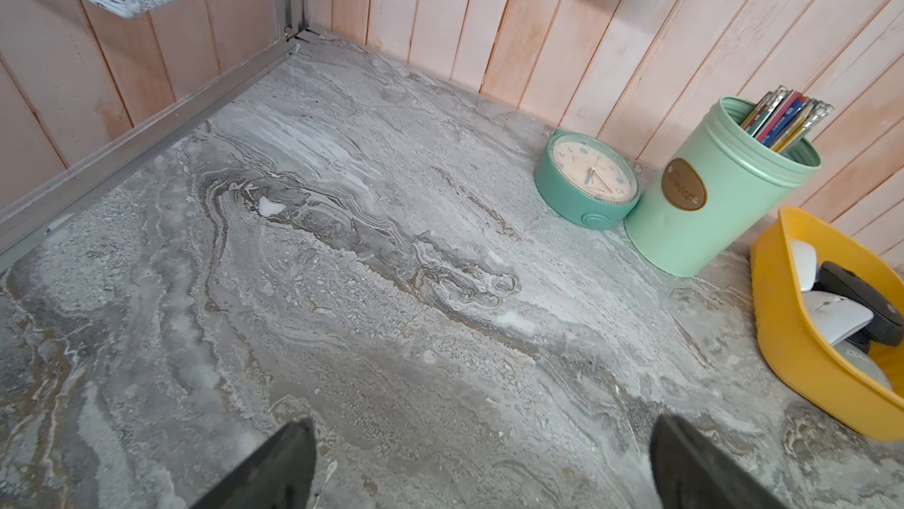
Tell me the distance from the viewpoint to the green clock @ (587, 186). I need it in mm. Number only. 401
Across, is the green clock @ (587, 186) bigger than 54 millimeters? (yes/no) yes
